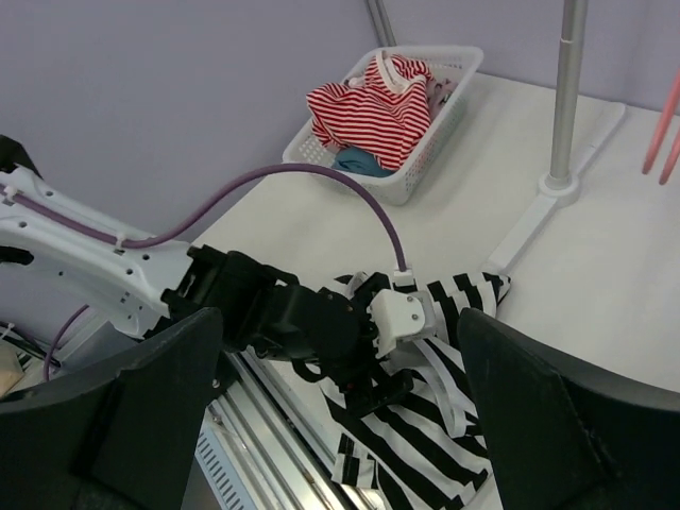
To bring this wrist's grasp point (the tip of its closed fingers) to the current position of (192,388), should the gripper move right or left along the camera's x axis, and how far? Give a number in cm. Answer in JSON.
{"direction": "left", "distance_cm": 4.2}

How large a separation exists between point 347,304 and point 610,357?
1.094ft

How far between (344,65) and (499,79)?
1.168 feet

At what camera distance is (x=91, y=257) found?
0.353 meters

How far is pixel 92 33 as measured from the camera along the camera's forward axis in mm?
650

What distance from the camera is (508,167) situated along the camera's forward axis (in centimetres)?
69.3

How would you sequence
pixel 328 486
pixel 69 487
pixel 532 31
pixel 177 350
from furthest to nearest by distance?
1. pixel 532 31
2. pixel 328 486
3. pixel 177 350
4. pixel 69 487

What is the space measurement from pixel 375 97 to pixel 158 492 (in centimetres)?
70.8

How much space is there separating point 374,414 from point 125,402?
0.435 metres

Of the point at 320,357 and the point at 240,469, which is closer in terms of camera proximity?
the point at 320,357

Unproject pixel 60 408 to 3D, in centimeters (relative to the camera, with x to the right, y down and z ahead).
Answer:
(-4.4, 2.3, 6.4)

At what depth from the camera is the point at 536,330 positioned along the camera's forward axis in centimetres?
52.6

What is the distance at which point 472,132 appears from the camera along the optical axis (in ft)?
2.532

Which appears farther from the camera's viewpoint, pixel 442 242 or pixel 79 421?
pixel 442 242

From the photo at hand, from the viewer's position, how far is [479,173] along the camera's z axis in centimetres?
70.8

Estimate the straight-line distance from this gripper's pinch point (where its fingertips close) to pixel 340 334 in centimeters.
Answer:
21.1

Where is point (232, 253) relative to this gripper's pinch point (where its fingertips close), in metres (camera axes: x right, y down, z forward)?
(-0.104, -0.025, 0.245)

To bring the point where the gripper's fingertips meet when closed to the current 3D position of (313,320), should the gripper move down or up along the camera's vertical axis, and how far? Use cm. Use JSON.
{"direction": "down", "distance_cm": 3.1}

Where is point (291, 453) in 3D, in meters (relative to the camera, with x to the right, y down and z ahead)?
(-0.070, 0.259, 0.554)

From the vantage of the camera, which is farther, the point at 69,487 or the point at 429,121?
the point at 429,121

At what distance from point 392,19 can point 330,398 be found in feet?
2.780

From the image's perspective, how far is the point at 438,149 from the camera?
29.26 inches

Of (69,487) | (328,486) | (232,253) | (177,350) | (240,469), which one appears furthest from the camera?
(240,469)

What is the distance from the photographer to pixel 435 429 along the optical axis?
45.9cm

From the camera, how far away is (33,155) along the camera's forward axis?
67.7 centimetres

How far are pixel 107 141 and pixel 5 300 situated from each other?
1.139 ft

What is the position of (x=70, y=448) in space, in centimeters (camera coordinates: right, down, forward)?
(-4.4, 3.1, 6.6)
